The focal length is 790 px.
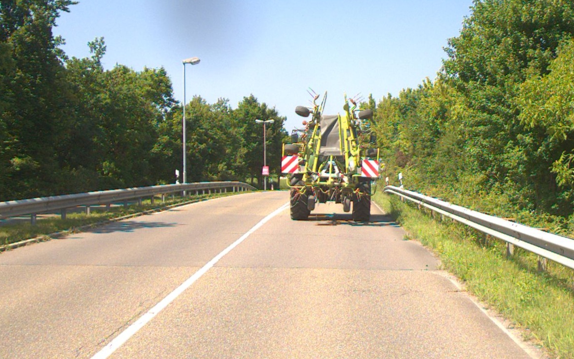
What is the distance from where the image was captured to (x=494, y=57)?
796 inches

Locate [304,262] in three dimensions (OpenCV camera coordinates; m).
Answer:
(0.28, 1.28, 12.89)

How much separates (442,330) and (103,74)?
35003 millimetres

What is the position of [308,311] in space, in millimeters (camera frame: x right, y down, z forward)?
(236, 1340, 8473)

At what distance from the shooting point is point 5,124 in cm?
3197

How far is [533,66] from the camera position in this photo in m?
18.3

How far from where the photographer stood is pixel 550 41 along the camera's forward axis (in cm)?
2026

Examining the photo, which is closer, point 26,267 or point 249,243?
point 26,267

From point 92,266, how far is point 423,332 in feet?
20.7

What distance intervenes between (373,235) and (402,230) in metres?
1.95

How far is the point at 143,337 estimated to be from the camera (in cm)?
719

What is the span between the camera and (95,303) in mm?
8937

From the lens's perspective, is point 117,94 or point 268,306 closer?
point 268,306

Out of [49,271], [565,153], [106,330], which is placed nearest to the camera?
[106,330]

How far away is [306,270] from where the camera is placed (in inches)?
466

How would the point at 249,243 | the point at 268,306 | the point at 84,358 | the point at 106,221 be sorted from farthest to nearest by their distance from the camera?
the point at 106,221 → the point at 249,243 → the point at 268,306 → the point at 84,358

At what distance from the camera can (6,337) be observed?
7.27 m

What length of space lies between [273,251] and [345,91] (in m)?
7.52

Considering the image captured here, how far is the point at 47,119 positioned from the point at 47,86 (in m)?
1.59

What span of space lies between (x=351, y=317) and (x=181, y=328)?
1.73 metres

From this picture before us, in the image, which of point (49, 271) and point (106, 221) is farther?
point (106, 221)

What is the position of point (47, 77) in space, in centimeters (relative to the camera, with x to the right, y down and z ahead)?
(-955, -387, 3233)

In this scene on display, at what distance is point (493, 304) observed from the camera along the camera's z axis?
8.70 meters
